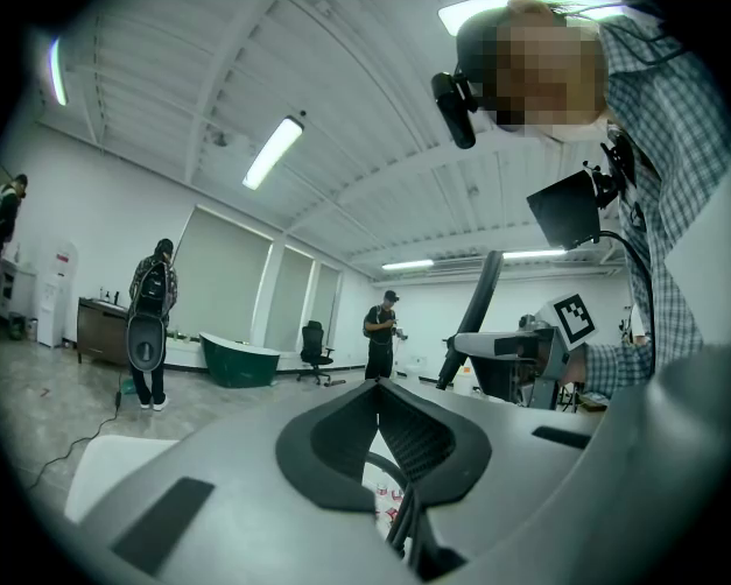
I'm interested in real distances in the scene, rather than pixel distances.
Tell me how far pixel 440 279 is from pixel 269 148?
4273mm

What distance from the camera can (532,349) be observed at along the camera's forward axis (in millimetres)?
162

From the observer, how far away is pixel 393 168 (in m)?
1.895

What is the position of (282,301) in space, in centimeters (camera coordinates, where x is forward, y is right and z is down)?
(362.9, -180.5, 19.2)

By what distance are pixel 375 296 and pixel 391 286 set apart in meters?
0.636

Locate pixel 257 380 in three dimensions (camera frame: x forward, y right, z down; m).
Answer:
(2.499, -1.816, 1.467)

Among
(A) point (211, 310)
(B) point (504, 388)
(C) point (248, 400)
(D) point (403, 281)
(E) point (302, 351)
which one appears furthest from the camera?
(D) point (403, 281)

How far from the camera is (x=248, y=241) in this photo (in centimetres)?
314.8

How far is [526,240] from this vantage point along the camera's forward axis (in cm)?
247.8

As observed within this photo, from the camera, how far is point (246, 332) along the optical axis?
10.082 feet

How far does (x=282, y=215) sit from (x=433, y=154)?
2989mm

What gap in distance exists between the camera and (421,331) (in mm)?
4514

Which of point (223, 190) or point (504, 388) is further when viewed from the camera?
point (223, 190)

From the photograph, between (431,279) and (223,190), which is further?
(431,279)

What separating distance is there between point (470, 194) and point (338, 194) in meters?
1.999

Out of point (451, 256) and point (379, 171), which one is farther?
point (451, 256)

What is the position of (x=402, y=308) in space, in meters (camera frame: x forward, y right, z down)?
(4.977, 1.081, 0.459)

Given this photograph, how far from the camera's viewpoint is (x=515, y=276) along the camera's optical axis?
10.786 feet

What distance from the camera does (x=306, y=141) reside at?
5.529ft

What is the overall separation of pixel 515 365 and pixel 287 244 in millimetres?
4233

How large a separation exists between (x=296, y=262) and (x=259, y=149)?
8.192ft

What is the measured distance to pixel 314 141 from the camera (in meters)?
1.689

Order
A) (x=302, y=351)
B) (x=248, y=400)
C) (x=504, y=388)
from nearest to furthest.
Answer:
(x=504, y=388)
(x=248, y=400)
(x=302, y=351)
